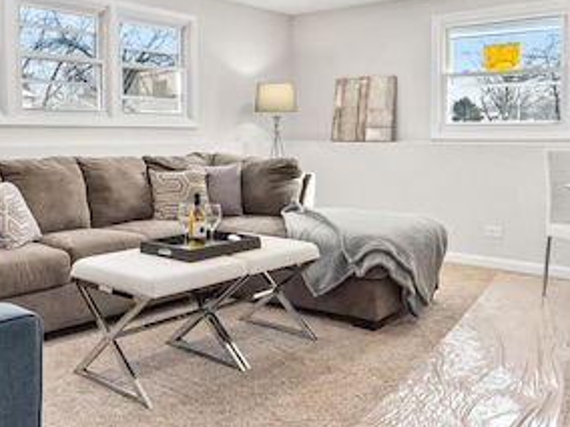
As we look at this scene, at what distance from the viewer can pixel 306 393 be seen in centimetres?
288

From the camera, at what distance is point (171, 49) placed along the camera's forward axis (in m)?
5.61

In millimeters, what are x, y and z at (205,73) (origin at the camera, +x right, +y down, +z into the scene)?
(-713, -1257, 5848)

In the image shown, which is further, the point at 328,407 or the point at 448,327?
the point at 448,327

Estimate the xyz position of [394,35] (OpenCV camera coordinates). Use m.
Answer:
(0.97, -1.63, 6.09)

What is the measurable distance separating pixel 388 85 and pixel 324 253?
108 inches

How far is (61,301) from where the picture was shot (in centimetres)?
348

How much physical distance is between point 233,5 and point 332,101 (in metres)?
1.34

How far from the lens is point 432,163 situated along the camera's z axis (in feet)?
19.2

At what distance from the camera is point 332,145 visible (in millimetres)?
6377

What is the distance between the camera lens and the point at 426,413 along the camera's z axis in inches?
108

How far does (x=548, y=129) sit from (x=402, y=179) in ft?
3.98

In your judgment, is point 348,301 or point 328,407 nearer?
point 328,407

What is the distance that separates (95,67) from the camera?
193 inches

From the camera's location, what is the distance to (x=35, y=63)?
4498 mm

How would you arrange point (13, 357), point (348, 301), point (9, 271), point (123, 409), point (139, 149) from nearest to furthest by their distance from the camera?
point (13, 357)
point (123, 409)
point (9, 271)
point (348, 301)
point (139, 149)

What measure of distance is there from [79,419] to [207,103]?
12.5 feet

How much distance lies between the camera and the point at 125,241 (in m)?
3.87

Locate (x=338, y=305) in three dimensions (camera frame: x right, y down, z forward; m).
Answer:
(0.28, 0.50, 3.91)

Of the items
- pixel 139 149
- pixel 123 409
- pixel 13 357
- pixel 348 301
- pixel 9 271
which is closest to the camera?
pixel 13 357

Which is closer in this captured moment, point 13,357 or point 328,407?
point 13,357

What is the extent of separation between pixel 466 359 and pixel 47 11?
11.5ft

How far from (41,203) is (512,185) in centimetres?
359
